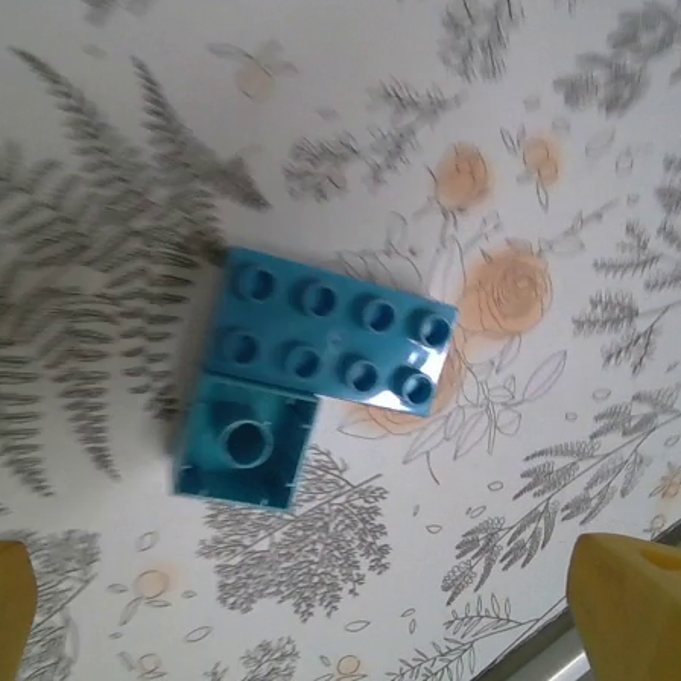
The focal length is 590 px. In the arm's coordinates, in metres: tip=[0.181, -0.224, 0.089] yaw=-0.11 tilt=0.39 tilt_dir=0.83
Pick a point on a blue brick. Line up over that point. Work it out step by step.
Blue brick: at (300, 327)
Going straight down, the gripper lands at: (244, 452)
Gap right in the picture ≈ 0.016 m
Gap up in the picture ≈ 0.031 m
Picture right, in the arm's axes = (cos(yaw), sin(yaw)) = (cos(-0.11), sin(-0.11)) = (0.994, -0.110)
Picture up, in the arm's axes = (-sin(yaw), cos(yaw)) = (0.110, 0.994)
Move = gap right × picture right + gap up × picture up = 0.016 × (0.994, -0.110) + 0.031 × (0.110, 0.994) = (0.019, 0.029) m
Goal = tip + move = (0.181, -0.224) + (0.019, 0.029) = (0.200, -0.195) m
Length of the move = √(0.019² + 0.029²) = 0.035 m
Lined up before moving (within 0.02 m)? 0.035 ≥ 0.02, so no
